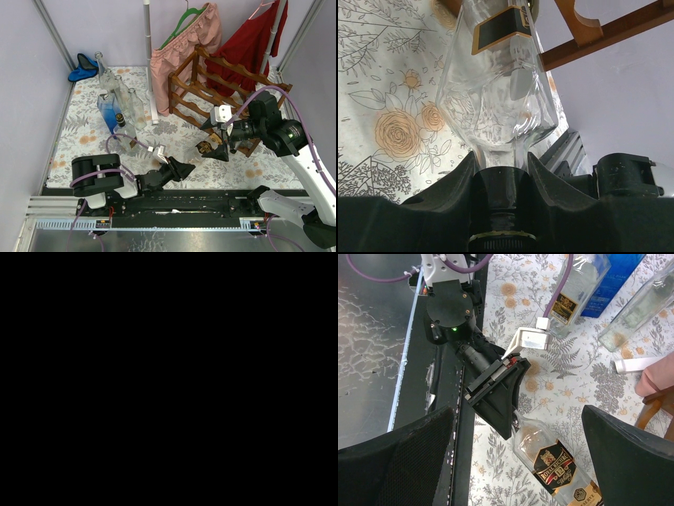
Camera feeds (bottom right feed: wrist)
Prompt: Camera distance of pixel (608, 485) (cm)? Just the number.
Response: 10.6

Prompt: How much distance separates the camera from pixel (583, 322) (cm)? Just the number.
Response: 55.2

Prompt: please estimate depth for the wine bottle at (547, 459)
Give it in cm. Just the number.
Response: 33.2

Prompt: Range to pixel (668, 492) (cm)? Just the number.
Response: 6.3

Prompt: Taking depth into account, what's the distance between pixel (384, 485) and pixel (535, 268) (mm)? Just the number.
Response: 628

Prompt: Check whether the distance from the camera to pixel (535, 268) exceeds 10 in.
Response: yep

